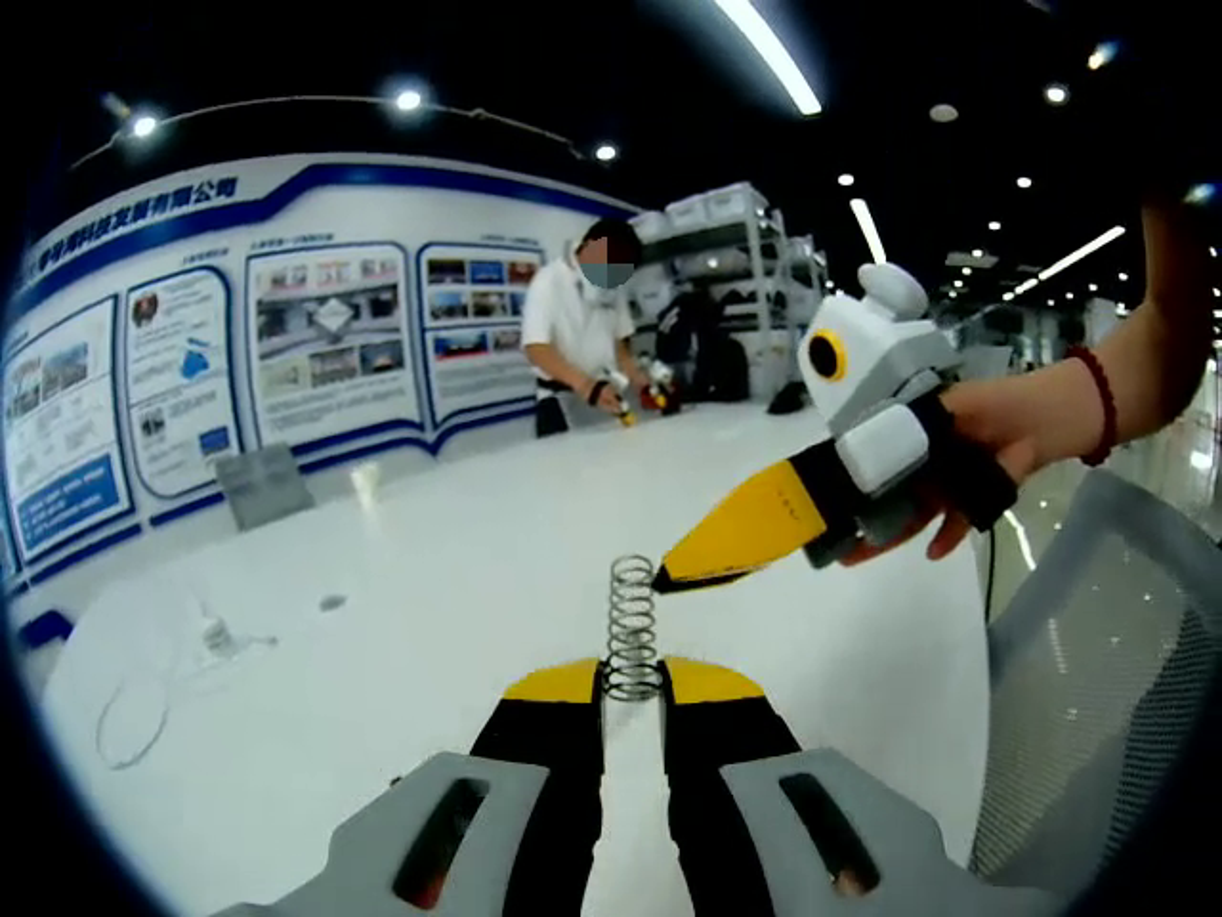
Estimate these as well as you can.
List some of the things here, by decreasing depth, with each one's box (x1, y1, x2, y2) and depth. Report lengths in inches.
- white storage bin: [628, 264, 668, 292], 115.0 in
- white storage bin: [634, 281, 676, 321], 103.3 in
- black backpack: [693, 331, 750, 403], 94.4 in
- white storage bin: [630, 212, 672, 243], 93.6 in
- white storage bin: [666, 197, 710, 231], 85.8 in
- white storage bin: [705, 181, 768, 224], 76.1 in

